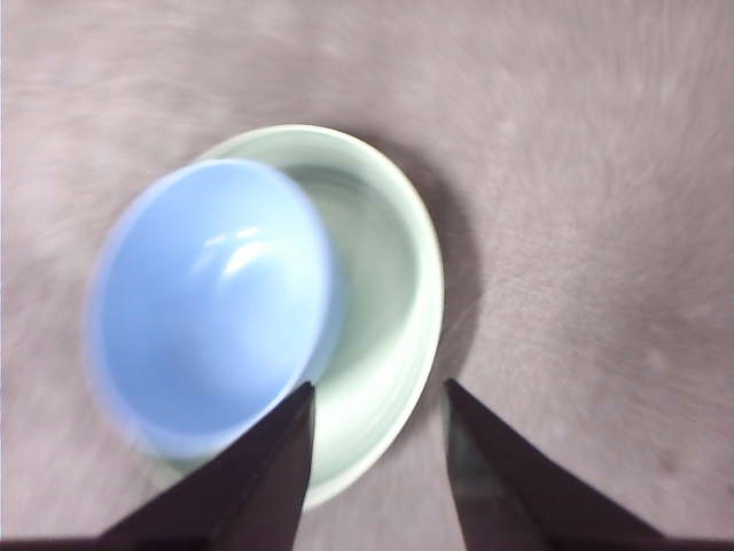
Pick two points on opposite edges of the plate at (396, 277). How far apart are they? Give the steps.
Actual size ≈ 16.9 cm
Opposite edges: (296, 125), (392, 442)
Size in pixels = √((392 - 296)² + (442 - 125)²) = 331 px
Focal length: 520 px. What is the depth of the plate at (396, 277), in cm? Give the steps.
Depth = focal length × actual size / size in pixels = 520 × 16.9 / 331 = 26.5 cm
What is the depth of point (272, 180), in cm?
23.8
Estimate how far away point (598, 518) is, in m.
0.069
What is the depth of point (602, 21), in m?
0.251
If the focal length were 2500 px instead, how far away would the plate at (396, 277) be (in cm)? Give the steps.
Depth = focal length × actual size / size in pixels = 2500 × 16.9 / 331 = 127.6 cm
